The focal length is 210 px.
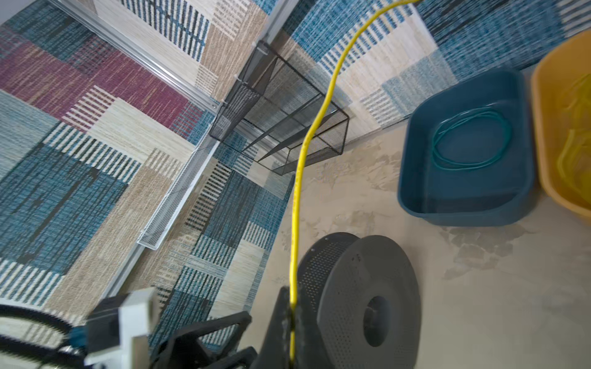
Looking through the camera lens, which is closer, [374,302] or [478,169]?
[374,302]

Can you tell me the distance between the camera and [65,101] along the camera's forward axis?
0.587m

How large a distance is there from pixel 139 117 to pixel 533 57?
0.981m

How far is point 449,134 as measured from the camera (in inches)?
16.33

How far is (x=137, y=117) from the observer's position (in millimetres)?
676

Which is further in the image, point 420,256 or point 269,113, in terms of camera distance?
point 269,113

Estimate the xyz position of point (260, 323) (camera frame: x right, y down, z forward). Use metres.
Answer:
(-0.096, 0.398, 0.625)

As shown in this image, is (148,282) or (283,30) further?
(148,282)

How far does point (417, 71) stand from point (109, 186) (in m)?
0.864

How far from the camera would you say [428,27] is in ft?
1.282

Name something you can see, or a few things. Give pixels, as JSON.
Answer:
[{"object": "yellow cable", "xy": [299, 179]}]

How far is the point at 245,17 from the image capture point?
484mm

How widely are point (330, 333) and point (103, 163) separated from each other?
0.743 meters

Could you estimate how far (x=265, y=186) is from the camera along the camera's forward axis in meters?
0.890

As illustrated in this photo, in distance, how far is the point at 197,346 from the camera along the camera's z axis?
0.237 meters

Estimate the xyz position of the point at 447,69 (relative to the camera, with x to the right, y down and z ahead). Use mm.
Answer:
(326, -221, 436)

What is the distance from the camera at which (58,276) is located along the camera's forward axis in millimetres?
527

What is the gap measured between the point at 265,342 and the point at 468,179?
42.2 centimetres
